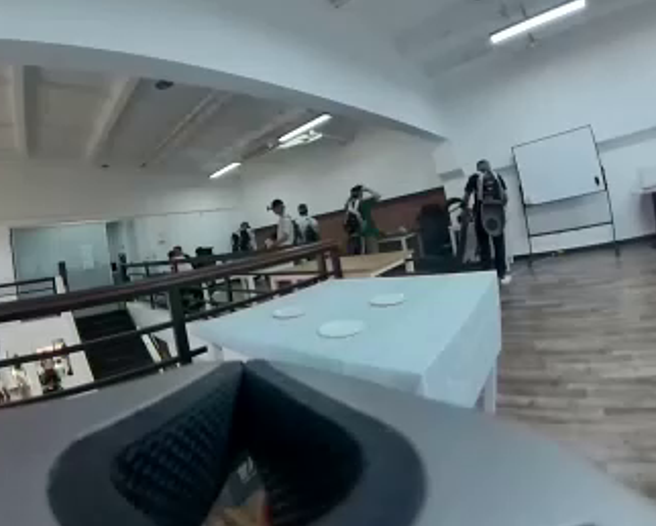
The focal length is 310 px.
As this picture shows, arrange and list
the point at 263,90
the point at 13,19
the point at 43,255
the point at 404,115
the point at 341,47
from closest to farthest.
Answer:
1. the point at 13,19
2. the point at 263,90
3. the point at 341,47
4. the point at 404,115
5. the point at 43,255

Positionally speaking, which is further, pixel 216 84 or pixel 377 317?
pixel 216 84

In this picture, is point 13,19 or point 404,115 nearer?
point 13,19

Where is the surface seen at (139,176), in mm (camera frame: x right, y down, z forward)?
(-4016, -1807, 5603)

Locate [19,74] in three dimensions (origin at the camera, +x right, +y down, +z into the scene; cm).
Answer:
(-356.2, -216.1, 201.2)

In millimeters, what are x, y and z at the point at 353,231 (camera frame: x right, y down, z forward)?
(402, -482, 4860)

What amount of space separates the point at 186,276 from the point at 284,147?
5899 mm

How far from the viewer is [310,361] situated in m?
0.868

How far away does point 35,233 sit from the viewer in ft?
14.585

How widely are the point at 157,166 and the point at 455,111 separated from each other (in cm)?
600.4

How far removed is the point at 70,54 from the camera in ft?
2.888

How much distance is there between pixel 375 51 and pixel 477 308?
131.72 inches

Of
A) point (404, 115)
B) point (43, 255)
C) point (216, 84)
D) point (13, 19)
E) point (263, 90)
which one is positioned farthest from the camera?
point (43, 255)

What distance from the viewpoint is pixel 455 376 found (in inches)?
33.86

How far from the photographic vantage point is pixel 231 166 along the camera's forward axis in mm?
6010

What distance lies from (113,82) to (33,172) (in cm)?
304.9

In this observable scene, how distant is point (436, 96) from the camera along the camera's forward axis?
4.706m

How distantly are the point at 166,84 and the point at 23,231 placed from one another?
16.498 feet

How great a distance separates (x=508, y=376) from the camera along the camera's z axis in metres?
1.933

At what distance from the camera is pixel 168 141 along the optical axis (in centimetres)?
502.5

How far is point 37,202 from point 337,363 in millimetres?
6590

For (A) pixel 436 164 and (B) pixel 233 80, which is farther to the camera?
(A) pixel 436 164

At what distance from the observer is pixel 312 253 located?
2.076 metres
